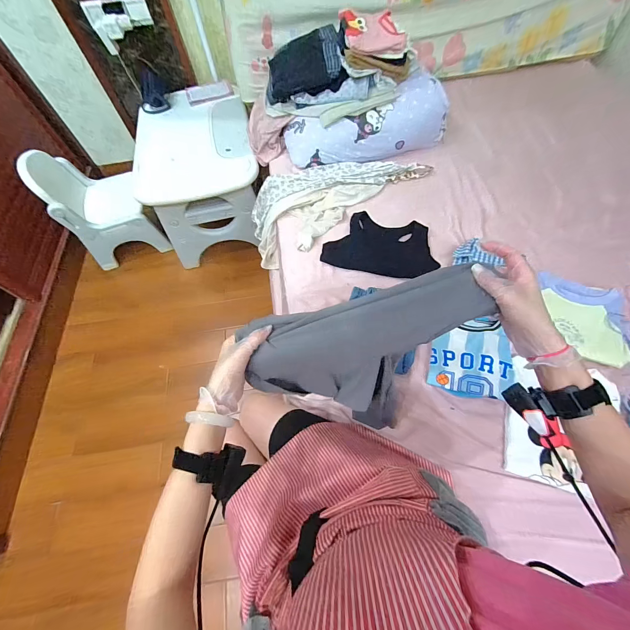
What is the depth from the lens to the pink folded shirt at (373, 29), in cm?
90.9
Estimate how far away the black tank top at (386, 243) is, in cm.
90.8
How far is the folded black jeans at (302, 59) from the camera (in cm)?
100.5
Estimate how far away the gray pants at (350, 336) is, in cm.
52.2
